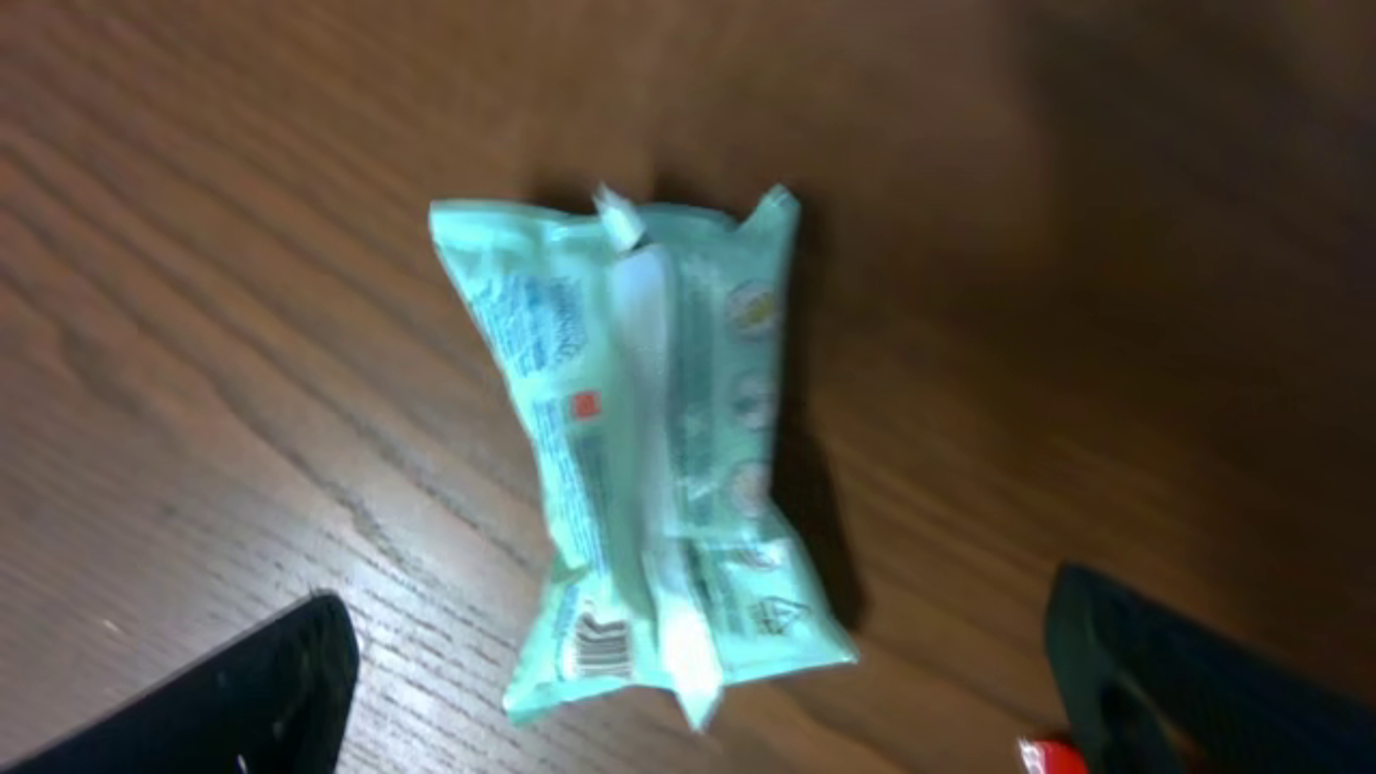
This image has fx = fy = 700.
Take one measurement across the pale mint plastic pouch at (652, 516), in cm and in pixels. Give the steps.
Physical span ≈ 11.9 cm
Edge pixels: (610, 193), (675, 692)
Span in the image = √((675 − 610)² + (692 − 193)²) = 503 px
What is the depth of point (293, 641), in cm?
8.2
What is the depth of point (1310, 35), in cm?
18.4
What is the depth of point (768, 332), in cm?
15.7
